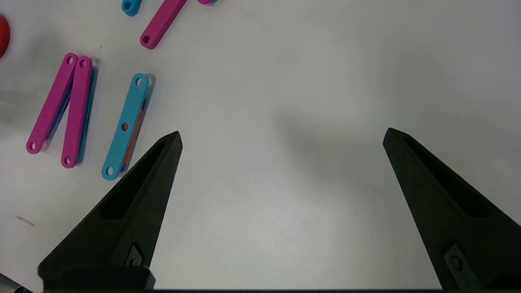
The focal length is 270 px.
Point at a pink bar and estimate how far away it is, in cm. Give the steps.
Position in the image: (84, 63)
Opposite edges: (68, 167), (85, 56)
Size in the image = √((85 - 68)² + (167 - 56)²) = 112 px
True size ≈ 12.8 cm
Distance = focal length · true size / size in the image = 270 · 12.8 / 112 = 30.9 cm
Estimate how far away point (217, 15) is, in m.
0.275
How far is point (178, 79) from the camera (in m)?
0.281
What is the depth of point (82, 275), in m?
0.062
